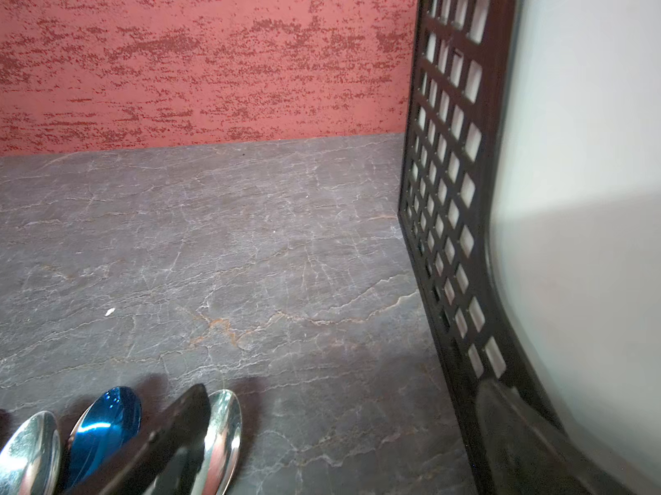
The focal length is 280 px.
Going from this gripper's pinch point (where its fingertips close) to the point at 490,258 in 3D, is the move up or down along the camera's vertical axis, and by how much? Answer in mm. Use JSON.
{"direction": "up", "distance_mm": 44}

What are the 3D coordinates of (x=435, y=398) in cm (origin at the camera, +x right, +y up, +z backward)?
(6.7, -8.9, -17.5)

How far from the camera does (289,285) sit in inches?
9.61

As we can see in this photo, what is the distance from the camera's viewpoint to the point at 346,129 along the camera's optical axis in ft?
1.37

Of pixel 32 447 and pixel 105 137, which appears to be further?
pixel 105 137

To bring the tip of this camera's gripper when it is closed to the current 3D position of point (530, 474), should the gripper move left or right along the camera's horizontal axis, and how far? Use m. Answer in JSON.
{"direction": "right", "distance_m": 0.045}

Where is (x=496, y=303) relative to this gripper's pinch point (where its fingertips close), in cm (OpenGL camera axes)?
(6.7, 2.6, -2.2)

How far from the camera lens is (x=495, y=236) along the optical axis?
0.13 metres

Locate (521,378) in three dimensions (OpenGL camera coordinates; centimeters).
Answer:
(7.5, -4.8, -10.6)

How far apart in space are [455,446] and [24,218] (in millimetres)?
486

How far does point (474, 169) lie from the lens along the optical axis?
0.13 meters

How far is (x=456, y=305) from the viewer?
0.16 metres

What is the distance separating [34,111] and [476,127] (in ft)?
1.99

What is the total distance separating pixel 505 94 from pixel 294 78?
336 mm

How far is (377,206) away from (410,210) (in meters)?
0.07

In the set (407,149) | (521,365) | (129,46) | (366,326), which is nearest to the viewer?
(521,365)

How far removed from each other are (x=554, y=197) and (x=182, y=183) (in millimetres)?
386

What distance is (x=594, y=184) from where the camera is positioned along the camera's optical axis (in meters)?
0.08

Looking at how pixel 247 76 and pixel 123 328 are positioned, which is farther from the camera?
pixel 247 76

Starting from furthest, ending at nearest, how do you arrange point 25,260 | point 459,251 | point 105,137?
1. point 105,137
2. point 25,260
3. point 459,251

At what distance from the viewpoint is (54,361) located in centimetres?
21.7

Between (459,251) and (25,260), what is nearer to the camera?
(459,251)

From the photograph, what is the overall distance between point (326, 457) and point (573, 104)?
7.50 inches

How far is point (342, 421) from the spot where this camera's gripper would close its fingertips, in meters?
0.09

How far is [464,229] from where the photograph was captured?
142 millimetres

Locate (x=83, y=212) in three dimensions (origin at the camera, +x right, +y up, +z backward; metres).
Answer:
(-0.289, 0.038, -0.341)

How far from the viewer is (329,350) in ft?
0.67
